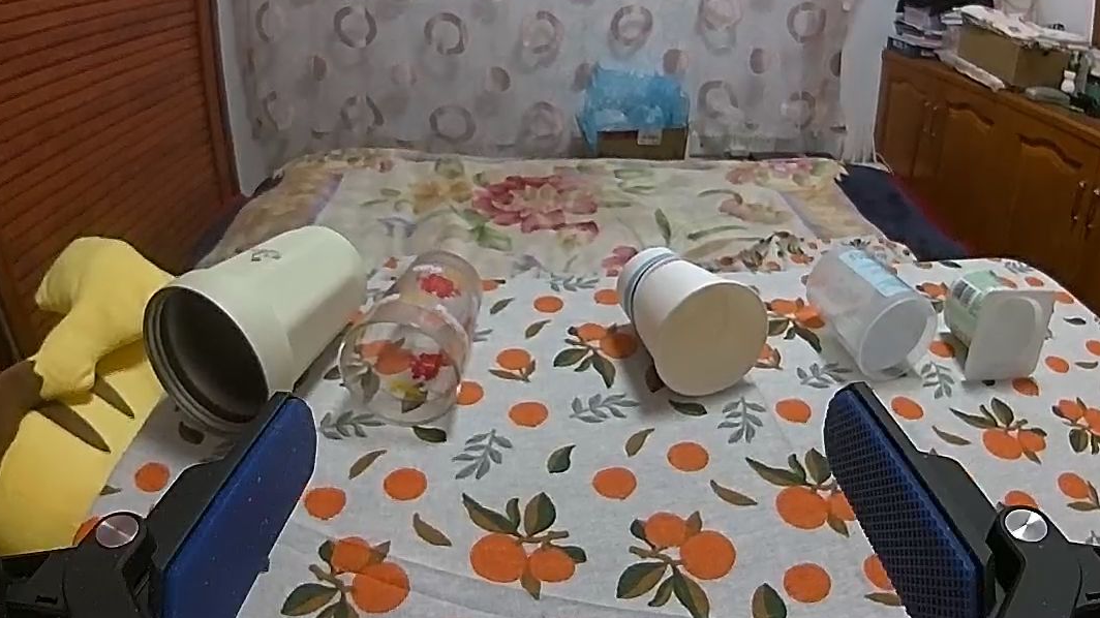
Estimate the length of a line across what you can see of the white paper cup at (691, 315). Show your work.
True span: about 6.4 cm
Edges: (642, 342), (747, 286)
Span in the image = sqrt((747 - 642)^2 + (342 - 286)^2) = 119 px
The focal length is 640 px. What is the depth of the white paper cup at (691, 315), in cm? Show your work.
Depth = focal length * true span / span in the image = 640 * 6.4 / 119 = 34.4 cm
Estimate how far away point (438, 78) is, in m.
2.16
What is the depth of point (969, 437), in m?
0.29
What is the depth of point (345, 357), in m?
0.34
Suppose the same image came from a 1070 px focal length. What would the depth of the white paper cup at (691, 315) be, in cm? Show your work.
Depth = focal length * true span / span in the image = 1070 * 6.4 / 119 = 57.5 cm
